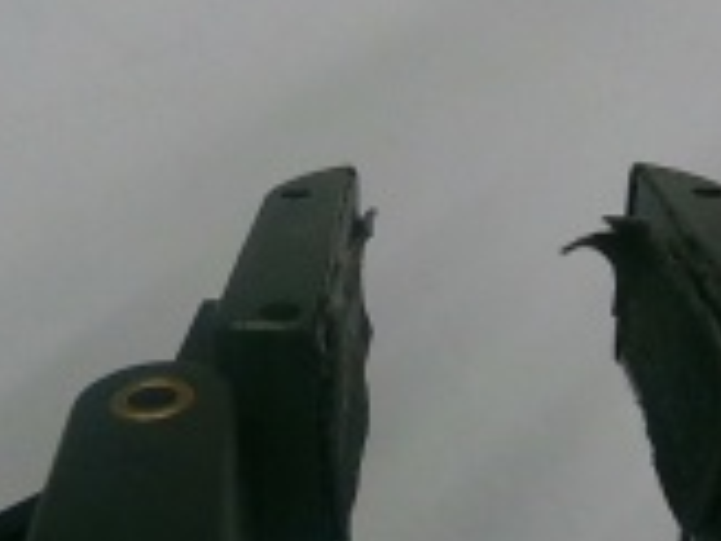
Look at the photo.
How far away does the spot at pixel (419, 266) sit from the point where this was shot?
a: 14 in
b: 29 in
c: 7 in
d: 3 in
c
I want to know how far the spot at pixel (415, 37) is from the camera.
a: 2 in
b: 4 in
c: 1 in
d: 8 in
d
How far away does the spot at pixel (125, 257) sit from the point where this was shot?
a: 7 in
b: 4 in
a
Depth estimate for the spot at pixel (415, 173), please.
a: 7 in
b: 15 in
a
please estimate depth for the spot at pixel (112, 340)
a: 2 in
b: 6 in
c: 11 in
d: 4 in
b
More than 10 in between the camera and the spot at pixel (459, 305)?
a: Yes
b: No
b
